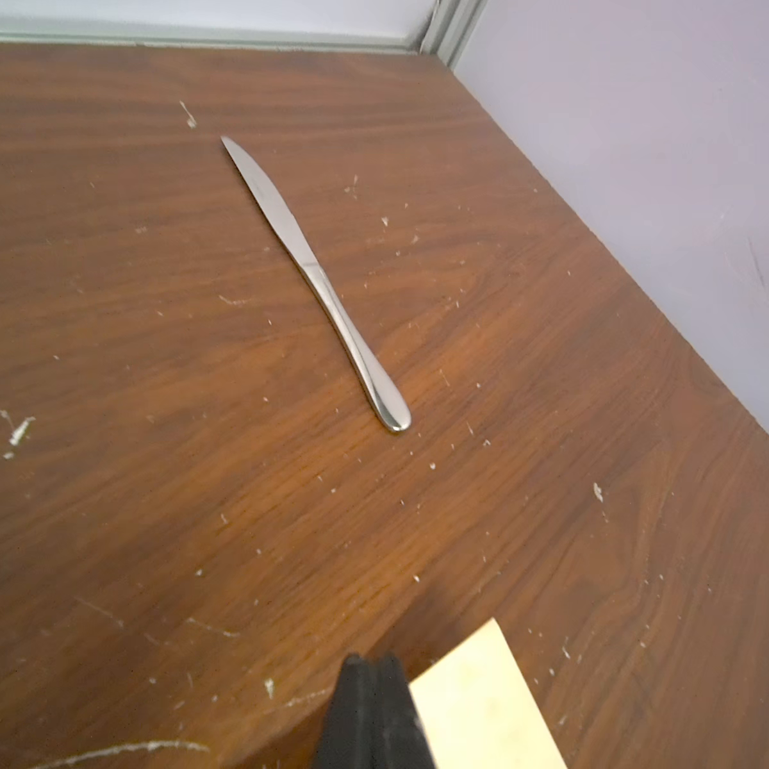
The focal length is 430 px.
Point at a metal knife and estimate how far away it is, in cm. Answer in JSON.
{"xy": [387, 402], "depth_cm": 20.5}
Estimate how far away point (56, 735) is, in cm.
11.8
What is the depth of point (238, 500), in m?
0.163
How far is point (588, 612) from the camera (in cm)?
20.8
